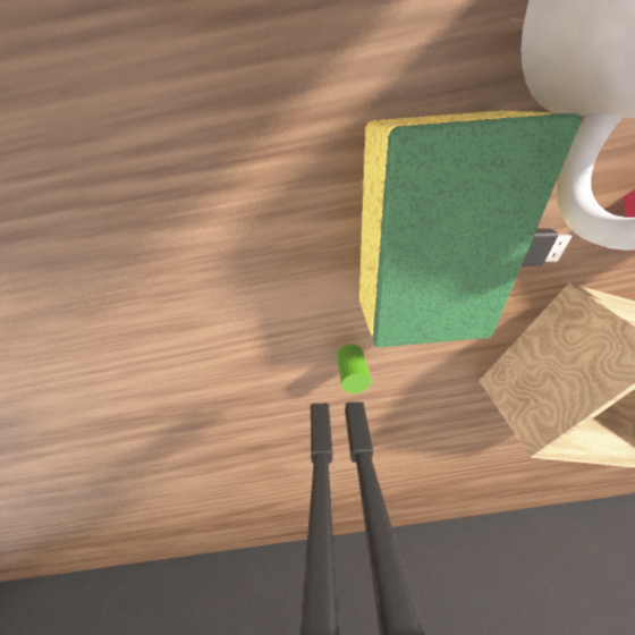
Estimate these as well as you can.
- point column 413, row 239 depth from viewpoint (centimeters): 10.3
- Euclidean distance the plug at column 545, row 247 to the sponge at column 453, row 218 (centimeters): 8.3
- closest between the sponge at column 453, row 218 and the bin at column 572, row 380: sponge
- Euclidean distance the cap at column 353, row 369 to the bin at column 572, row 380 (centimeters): 12.1
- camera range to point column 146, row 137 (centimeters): 11.3
